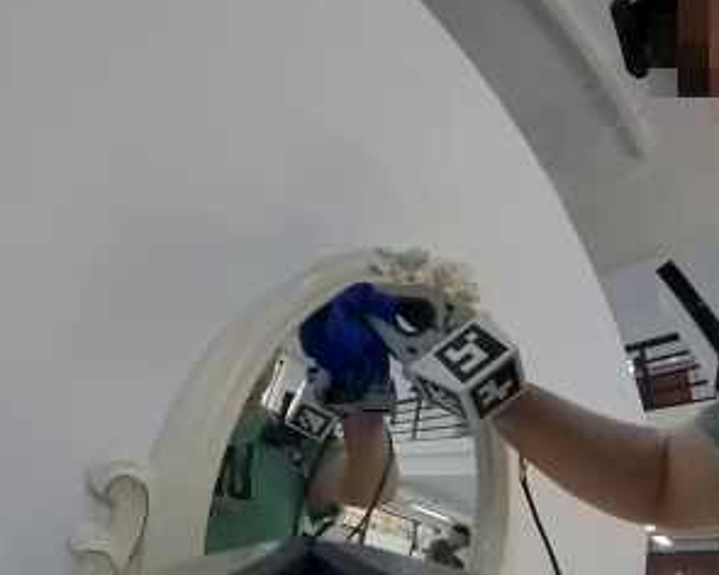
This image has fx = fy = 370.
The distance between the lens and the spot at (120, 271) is 0.299 metres.
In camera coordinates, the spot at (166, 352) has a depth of 0.297 metres.
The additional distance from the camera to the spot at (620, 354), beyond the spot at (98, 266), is 1.171 metres.
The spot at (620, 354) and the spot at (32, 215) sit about 1.899 metres from each other.
